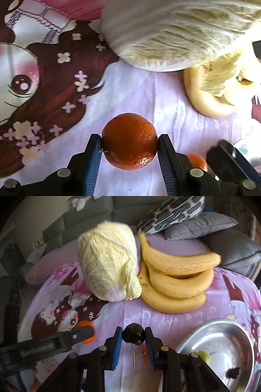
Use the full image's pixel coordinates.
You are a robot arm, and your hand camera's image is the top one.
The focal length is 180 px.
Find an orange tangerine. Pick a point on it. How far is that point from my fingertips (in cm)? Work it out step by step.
Where the fingertips would meet: at (127, 140), depth ≈ 13.1 cm
Orange tangerine: at (129, 141), depth ≈ 10.9 cm
Ahead = object depth − fingertip depth = 10.9 − 13.1 = -2.2 cm
Right of the fingertips ≈ 0.1 cm
Down from the fingertips ≈ -0.5 cm
Distance = √(ahead² + right² + down²) = √((-2.2)² + 0.1² + (-0.5)²) = 2.3 cm
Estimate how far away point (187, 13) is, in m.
0.112
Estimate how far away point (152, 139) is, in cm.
11.4
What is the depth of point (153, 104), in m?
0.206
